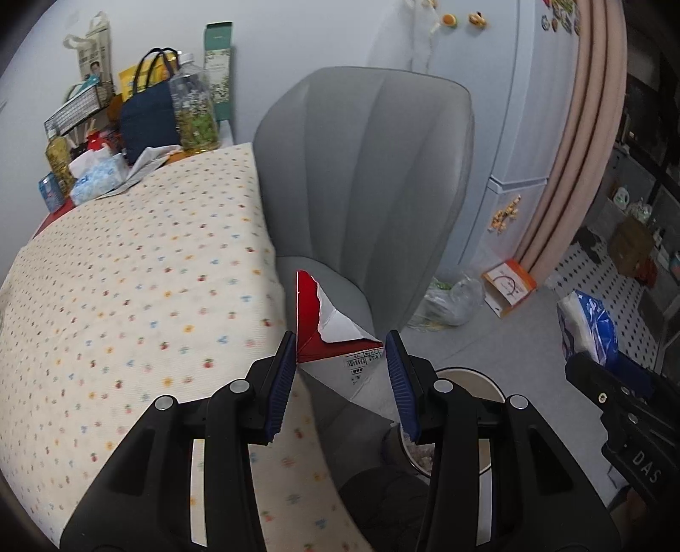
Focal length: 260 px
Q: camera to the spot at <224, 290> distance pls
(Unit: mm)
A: ~208 mm.
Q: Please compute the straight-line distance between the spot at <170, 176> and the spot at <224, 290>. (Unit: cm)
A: ~33.0 cm.
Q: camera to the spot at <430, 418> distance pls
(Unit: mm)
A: ~63 mm.
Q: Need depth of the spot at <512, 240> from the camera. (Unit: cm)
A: ~103.0 cm.
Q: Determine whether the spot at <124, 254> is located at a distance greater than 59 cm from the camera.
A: No.
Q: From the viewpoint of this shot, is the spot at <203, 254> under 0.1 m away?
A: No.
